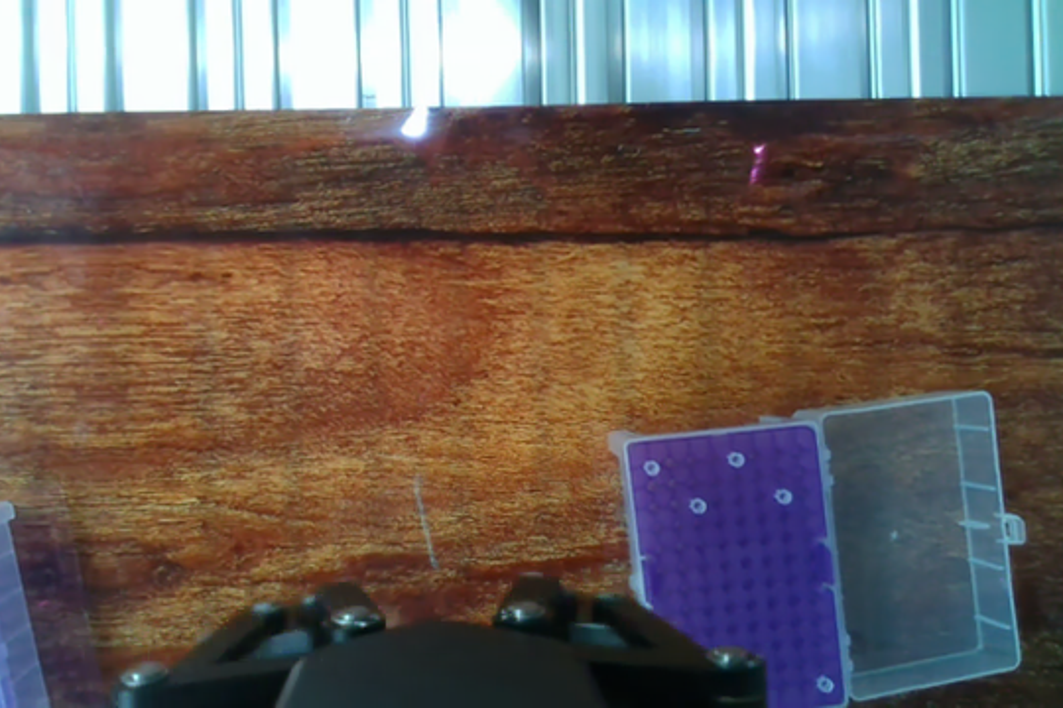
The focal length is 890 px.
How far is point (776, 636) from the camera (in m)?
0.377
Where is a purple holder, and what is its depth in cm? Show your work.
Pixel: (735, 579)
Endpoints: (635, 582), (833, 560)
Size in the image = √((833 - 635)² + (582 - 560)²) = 199 px
Physical size ≈ 8.4 cm
Distance from the camera = focal length · physical size / size in the image = 890 · 8.4 / 199 = 37.6 cm
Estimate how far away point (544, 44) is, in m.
0.426
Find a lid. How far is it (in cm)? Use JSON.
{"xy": [928, 531], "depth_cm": 41.7}
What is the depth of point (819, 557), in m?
0.377
